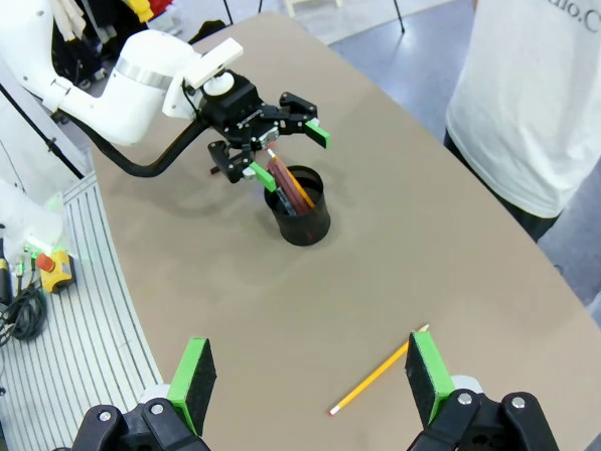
Between the brownish-pink pen located at <281, 180> and the spot at pixel <189, 180>, which is nearer the lens? brownish-pink pen located at <281, 180>
Between the holder located at <302, 219> and the spot at pixel <416, 168>, which is nearer the lens? holder located at <302, 219>
Between the spot at pixel <362, 4> and the spot at pixel <419, 222>, which is nearer the lens? spot at pixel <419, 222>
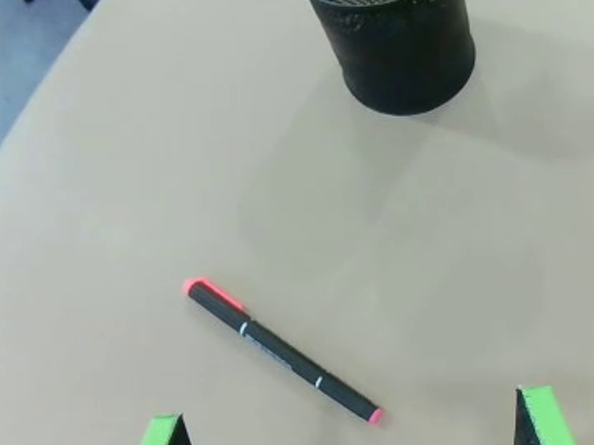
Between the black pen located at <280, 354> and the spot at pixel <216, 242>, which is nearer the lens? black pen located at <280, 354>
Between the spot at pixel <306, 67> and the spot at pixel <508, 77>, which is nearer the lens? spot at pixel <508, 77>
Between the spot at pixel <351, 156> and the spot at pixel <375, 59>, which is nearer the lens? spot at pixel <375, 59>
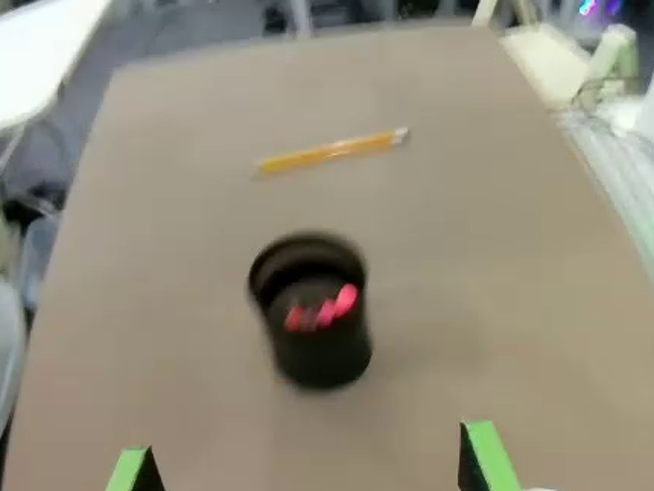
Between the pencil located at <332, 151> and the spot at pixel <631, 409>, which is nearer the lens? spot at pixel <631, 409>
Between the pen holder located at <312, 318> and the spot at pixel <148, 348>, which is nearer the lens? pen holder located at <312, 318>
Between the spot at pixel <233, 461> and the spot at pixel <157, 183>, which is nearer the lens? spot at pixel <233, 461>
